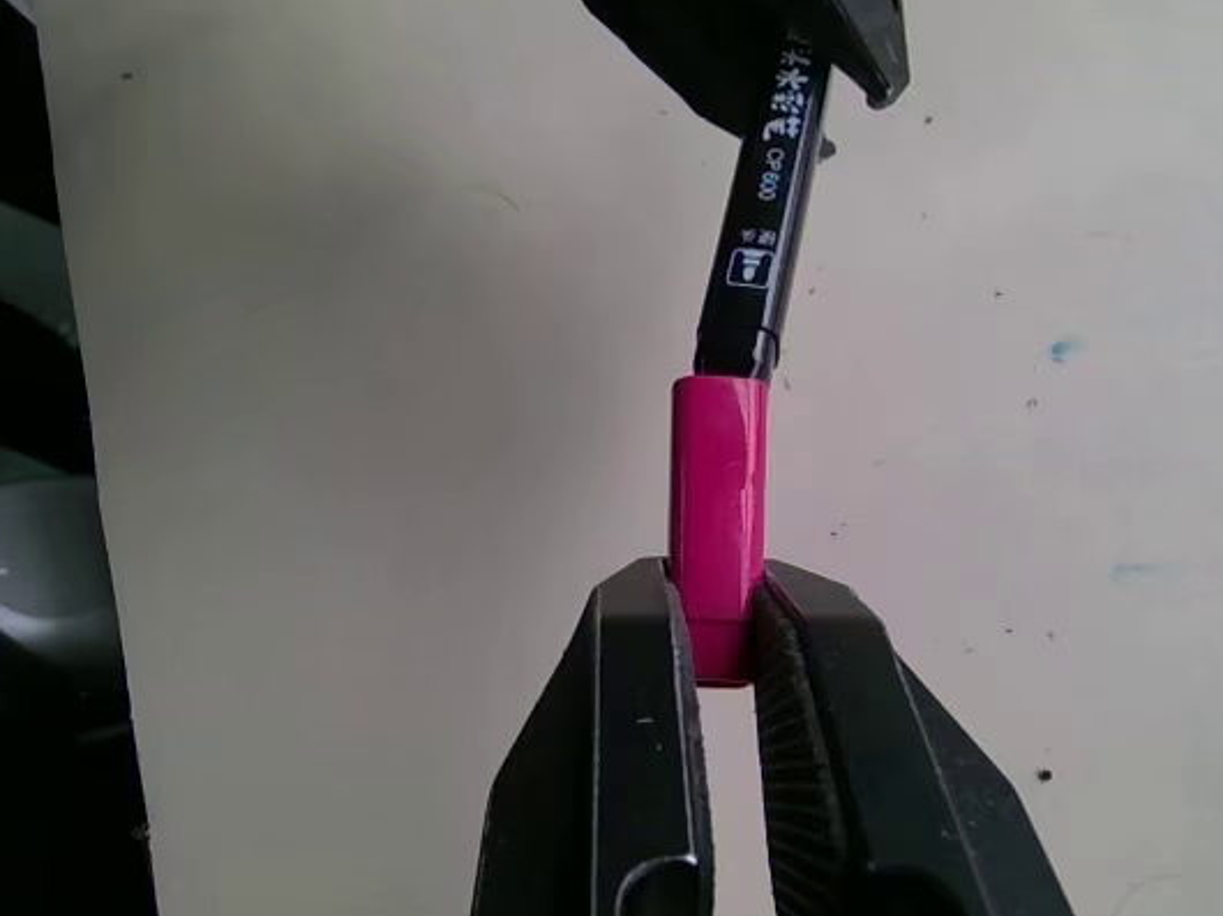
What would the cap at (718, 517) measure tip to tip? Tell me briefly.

Around 1.3 inches long.

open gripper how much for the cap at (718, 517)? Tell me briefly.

I'd say 0.4 inches.

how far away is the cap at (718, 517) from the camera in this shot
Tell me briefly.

Depth: 3.9 inches.

